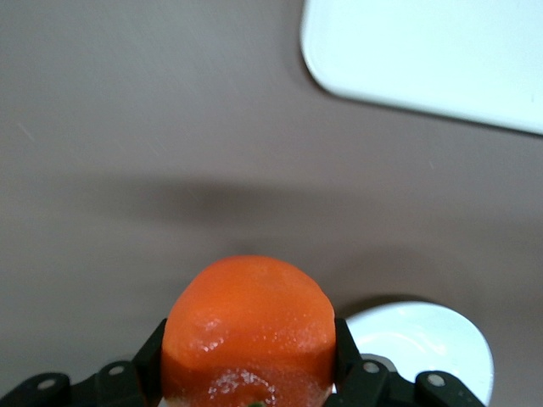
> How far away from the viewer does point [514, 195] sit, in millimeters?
Approximately 315 millimeters.
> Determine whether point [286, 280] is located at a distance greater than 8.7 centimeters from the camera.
Yes.
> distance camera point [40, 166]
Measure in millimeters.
Approximately 215 millimeters.
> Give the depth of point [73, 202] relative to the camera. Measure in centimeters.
Approximately 22.5 centimeters.
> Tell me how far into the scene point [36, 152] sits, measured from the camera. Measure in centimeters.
Approximately 21.3 centimeters.
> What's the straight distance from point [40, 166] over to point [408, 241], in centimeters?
Approximately 29.5 centimeters.
